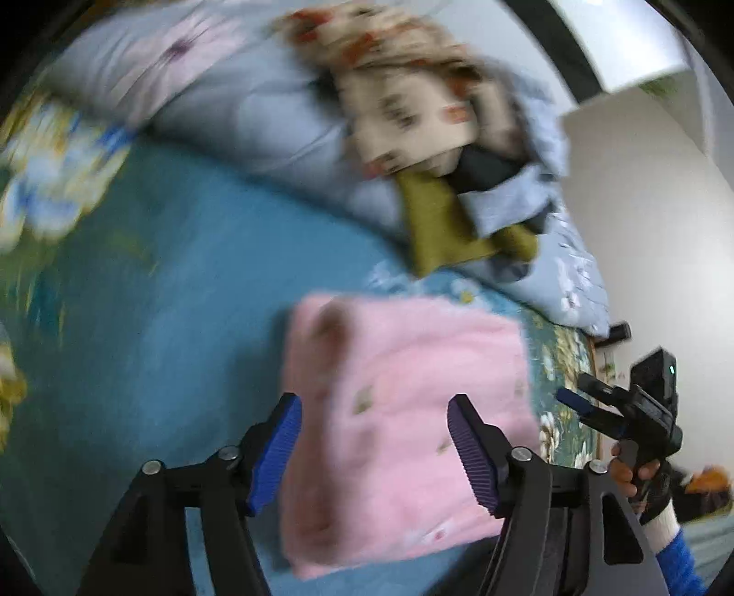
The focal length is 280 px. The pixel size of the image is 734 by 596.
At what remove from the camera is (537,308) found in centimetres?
49.2

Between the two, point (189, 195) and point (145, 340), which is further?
point (189, 195)

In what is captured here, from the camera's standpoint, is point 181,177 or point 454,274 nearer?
point 181,177

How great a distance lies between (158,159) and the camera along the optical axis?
159 millimetres

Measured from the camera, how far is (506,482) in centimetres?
6.9

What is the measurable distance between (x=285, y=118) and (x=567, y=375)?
78.0 cm

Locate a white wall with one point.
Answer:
(642, 206)

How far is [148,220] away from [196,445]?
16.4 cm

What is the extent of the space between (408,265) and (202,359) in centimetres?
22.7

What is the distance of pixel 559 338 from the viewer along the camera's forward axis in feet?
1.978

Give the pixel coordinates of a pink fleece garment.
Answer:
[404, 413]

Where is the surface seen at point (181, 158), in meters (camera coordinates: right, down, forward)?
(-0.168, -0.145, 0.175)

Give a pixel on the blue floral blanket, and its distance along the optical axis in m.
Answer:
(161, 321), 0.146 m

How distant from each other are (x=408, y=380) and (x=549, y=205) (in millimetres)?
295

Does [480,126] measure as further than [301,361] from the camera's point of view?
Yes

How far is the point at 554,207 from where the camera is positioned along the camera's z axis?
0.293 metres

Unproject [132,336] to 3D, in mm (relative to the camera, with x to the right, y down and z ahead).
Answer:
(-152, 9, 131)

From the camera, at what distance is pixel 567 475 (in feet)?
0.220

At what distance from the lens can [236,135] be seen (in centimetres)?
18.5

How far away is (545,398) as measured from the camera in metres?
0.472
